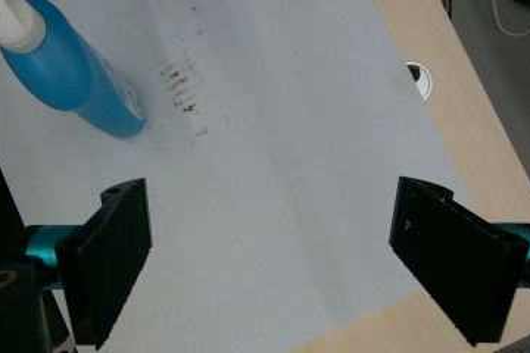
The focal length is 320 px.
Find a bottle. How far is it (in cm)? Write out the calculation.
Position in the image: (64, 72)
Opposite edges: (31, 91), (83, 41)
Size in the image = sqrt((83 - 31)^2 + (91 - 41)^2) = 72 px
True size ≈ 5.3 cm
Distance = focal length * true size / size in the image = 320 * 5.3 / 72 = 23.6 cm
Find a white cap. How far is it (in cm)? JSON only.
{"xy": [15, 22], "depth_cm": 19.4}
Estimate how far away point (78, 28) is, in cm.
39.2
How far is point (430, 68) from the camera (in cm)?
41.3
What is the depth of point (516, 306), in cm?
38.4
